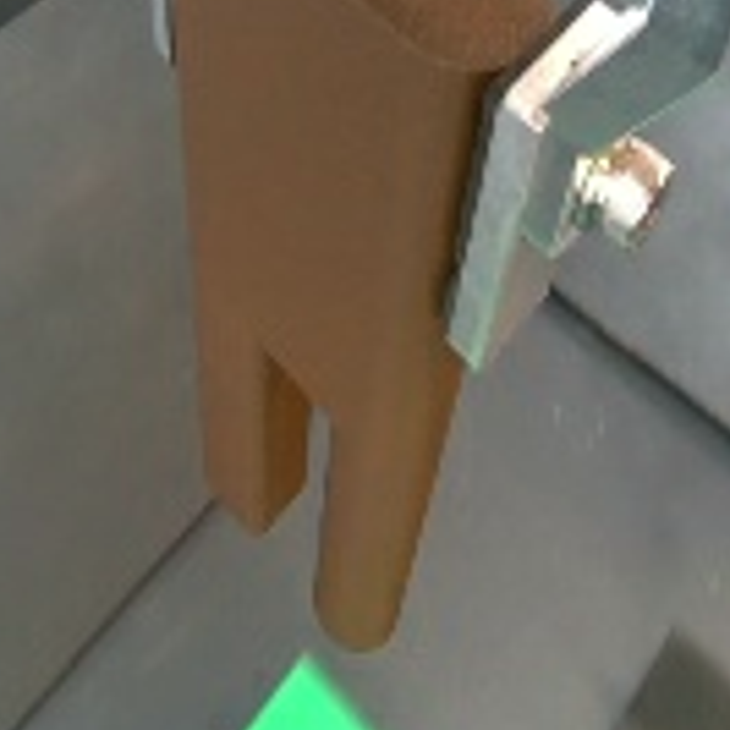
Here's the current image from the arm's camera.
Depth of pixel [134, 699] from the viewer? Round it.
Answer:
about 41 cm
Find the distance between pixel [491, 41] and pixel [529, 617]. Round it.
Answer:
about 37 cm
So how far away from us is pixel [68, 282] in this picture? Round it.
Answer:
about 40 cm
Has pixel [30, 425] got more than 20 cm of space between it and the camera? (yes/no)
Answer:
yes
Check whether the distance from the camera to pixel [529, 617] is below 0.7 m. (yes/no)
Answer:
yes
